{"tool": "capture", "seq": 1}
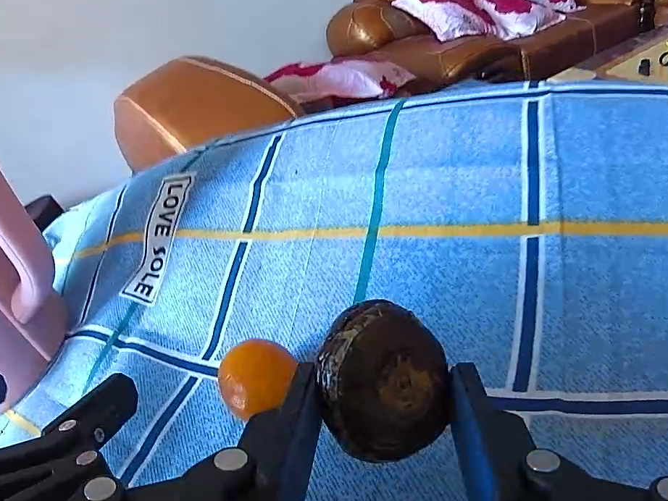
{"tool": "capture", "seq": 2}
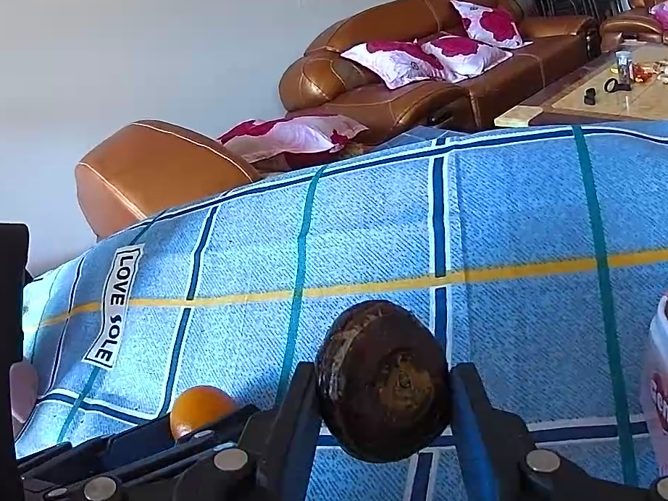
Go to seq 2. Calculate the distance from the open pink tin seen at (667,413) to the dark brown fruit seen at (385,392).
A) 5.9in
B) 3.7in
B) 3.7in
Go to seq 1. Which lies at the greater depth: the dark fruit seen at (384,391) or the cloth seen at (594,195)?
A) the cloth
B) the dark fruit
A) the cloth
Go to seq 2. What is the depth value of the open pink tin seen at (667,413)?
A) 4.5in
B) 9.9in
A) 4.5in
